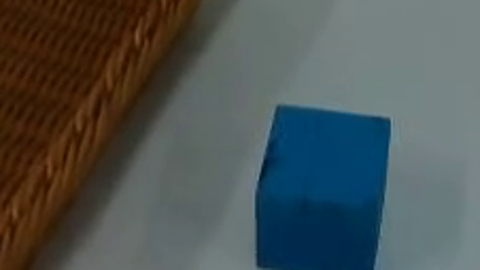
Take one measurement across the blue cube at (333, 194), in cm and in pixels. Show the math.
True span ≈ 5.0 cm
Endpoints: (257, 184), (384, 201)
Span in the image = √((384 - 257)² + (201 - 184)²) = 128 px
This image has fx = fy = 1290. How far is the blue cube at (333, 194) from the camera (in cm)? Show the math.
Distance from the camera = focal length × true span / span in the image = 1290 × 5.0 / 128 = 50.4 cm
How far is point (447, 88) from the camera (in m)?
0.623
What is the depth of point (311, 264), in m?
0.533
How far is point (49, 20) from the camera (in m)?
0.633
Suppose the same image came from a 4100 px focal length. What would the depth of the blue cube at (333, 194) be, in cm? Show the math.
Distance from the camera = focal length × true span / span in the image = 4100 × 5.0 / 128 = 160.2 cm
